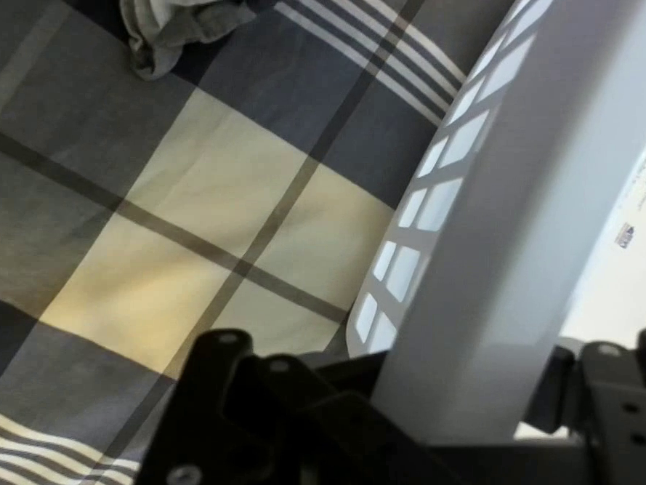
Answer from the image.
Question: quick q: the spot at (39, 249) farther from cam than the laundry basket located at (521, 198)? (Y/N)
Answer: Y

Question: How far does the spot at (3, 291) lie from the point of view of this shot? A rough figure will do.
Answer: About 305mm

Question: Estimate, in the real 3D scene, the distance from the spot at (236, 296) to the laundry basket located at (521, 198). A rough figure will do.
Answer: About 251mm

Question: Find which of the spot at (544, 253) and the spot at (148, 283) lies farther from the camera.
Answer: The spot at (148, 283)

Question: Give me the range from the camera to the spot at (236, 296). A rough figure will do.
Answer: About 333mm

Question: Estimate how far from the lens the spot at (373, 154) is. A rough figure will do.
Answer: About 339mm

Question: Say the depth of the spot at (333, 403). A rough figure will do.
Answer: About 97mm

Question: Between the spot at (39, 249) and the spot at (333, 403), how far is it? A rough figure will do.
Answer: About 264mm

